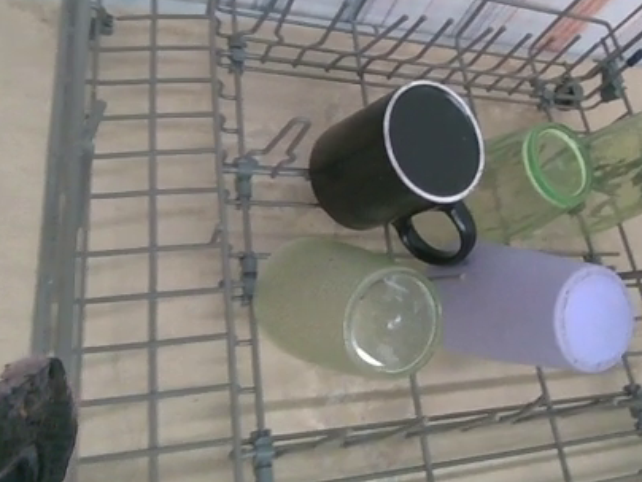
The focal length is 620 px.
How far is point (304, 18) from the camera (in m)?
0.610
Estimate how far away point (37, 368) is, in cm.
8.7
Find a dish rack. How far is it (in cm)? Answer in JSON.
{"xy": [196, 93], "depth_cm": 49.3}
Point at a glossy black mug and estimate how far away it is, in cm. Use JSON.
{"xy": [404, 158], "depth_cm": 37.2}
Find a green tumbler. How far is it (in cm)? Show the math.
Pixel: (534, 180)
Endpoints: (512, 132), (541, 226)
Size in pixels = √((541 - 512)² + (226 - 132)²) = 98 px
Actual size ≈ 7.1 cm
Depth = focal length · actual size / size in pixels = 620 · 7.1 / 98 = 44.9 cm
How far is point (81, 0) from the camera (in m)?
0.218
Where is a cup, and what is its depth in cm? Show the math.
Pixel: (337, 304)
Endpoints: (329, 368), (365, 250)
Size in pixels = √((365 - 329)² + (368 - 250)²) = 123 px
Actual size ≈ 6.6 cm
Depth = focal length · actual size / size in pixels = 620 · 6.6 / 123 = 33.3 cm
